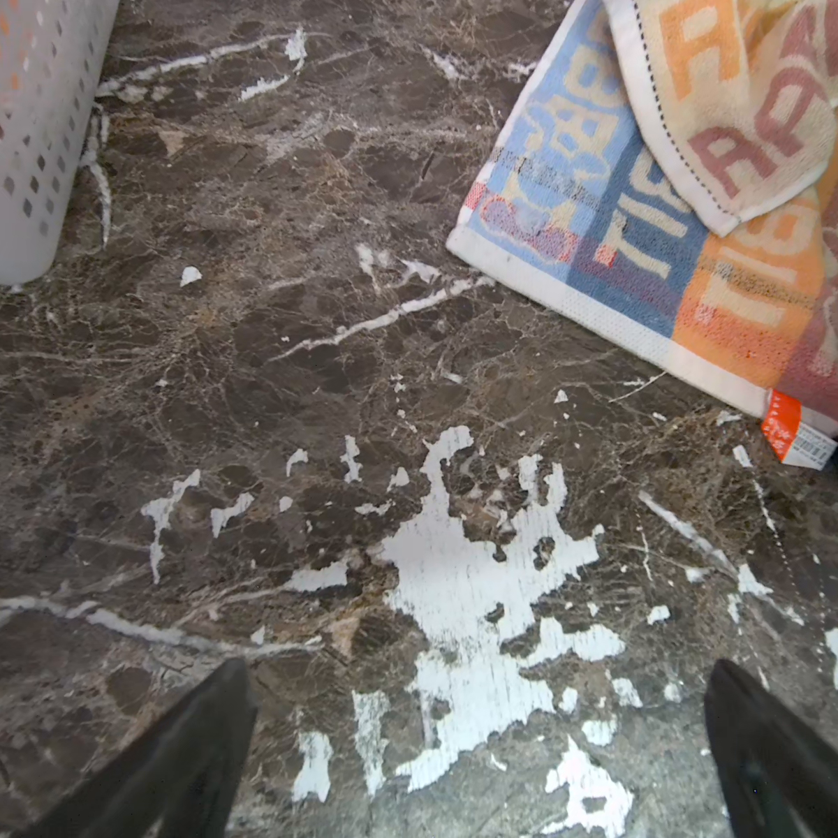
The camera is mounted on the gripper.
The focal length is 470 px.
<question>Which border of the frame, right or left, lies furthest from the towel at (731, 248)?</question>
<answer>left</answer>
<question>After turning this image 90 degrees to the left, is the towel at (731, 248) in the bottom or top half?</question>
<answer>top</answer>
